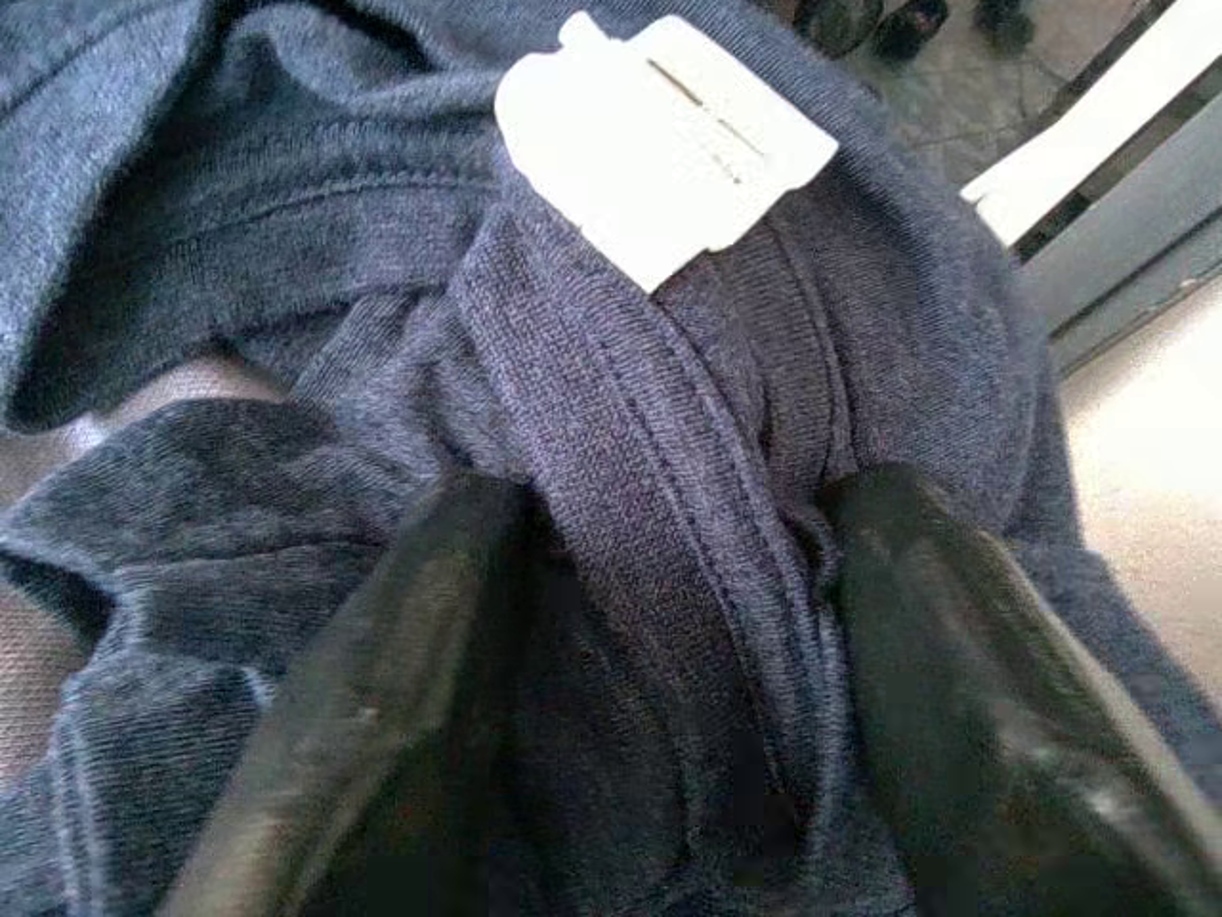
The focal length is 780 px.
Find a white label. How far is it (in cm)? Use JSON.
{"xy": [659, 146], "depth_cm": 9.0}
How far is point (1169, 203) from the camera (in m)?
0.42
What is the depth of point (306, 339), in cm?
10.4
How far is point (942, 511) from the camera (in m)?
0.08
